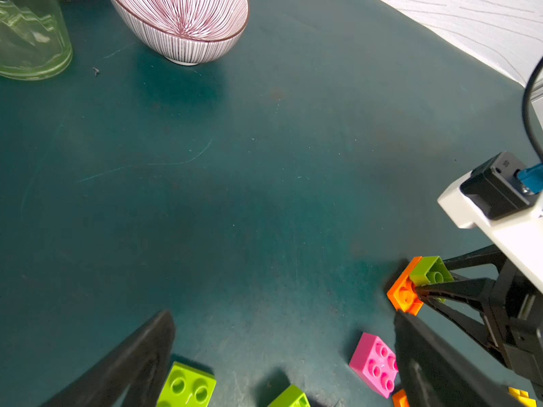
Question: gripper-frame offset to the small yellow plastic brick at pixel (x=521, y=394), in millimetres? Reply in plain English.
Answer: Go 276 mm to the right, 226 mm down and 77 mm forward.

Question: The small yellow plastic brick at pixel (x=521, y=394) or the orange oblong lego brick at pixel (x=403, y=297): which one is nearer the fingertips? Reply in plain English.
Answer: The closer one is the orange oblong lego brick.

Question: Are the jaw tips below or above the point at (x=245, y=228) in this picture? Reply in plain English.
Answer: In the picture, the jaw tips are below the point at (x=245, y=228).

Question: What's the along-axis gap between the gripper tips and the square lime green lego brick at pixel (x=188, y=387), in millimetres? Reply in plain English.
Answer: 18 mm ahead.

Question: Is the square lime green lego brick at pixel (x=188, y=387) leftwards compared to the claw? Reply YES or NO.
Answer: YES

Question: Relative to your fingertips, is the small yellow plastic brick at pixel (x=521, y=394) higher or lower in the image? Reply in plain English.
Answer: The small yellow plastic brick at pixel (x=521, y=394) is lower in the image.

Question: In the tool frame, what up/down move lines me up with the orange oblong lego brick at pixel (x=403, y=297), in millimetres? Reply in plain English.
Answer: The TCP, moving up or down in the gripper's own frame to center on the orange oblong lego brick at pixel (x=403, y=297), needs to go 102 mm down.

